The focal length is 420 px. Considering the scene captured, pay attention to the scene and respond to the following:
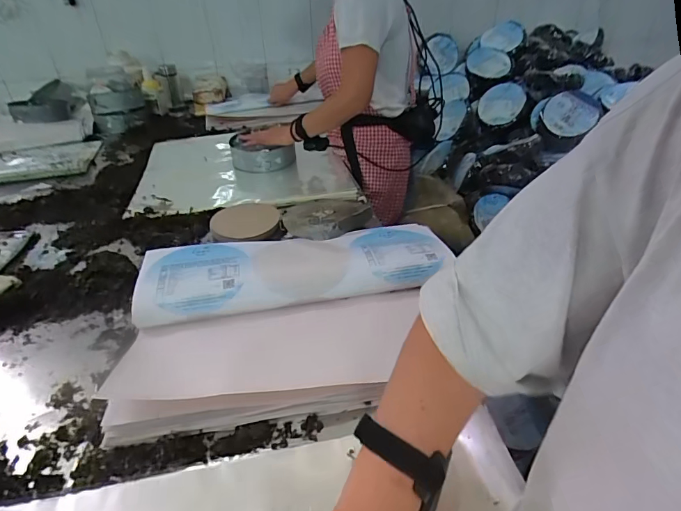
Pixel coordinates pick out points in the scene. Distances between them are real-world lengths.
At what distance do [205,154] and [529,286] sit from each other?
1125mm

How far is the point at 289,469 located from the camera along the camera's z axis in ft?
1.501

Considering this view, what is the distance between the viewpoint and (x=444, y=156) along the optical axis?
4.618 feet

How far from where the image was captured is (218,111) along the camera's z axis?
5.315ft

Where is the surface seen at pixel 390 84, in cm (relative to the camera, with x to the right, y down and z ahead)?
(12.3, -41.6, 102.1)

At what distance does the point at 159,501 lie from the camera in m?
0.422

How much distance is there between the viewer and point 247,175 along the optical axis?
1.142 meters

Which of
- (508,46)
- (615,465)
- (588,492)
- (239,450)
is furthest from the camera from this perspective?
(508,46)

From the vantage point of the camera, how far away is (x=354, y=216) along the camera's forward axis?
830 millimetres

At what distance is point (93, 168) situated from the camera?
122.9 centimetres

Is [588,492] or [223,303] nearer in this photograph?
[588,492]

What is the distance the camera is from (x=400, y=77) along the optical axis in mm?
1035

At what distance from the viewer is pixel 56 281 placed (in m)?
0.743

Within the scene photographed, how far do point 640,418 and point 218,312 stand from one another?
536 millimetres

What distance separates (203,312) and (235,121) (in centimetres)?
105.7

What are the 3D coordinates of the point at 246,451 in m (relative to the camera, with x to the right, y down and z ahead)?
(-0.106, 0.222, 0.476)

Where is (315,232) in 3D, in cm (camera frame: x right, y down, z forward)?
(-4.6, -4.2, 77.7)

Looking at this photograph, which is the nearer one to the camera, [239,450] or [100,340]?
[239,450]

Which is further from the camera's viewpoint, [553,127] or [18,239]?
[553,127]

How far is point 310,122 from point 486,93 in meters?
0.743

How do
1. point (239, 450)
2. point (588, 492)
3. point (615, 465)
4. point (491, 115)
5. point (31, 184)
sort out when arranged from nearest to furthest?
1. point (615, 465)
2. point (588, 492)
3. point (239, 450)
4. point (31, 184)
5. point (491, 115)

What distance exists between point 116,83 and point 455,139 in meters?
1.211

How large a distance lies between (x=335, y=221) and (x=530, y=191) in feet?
1.686
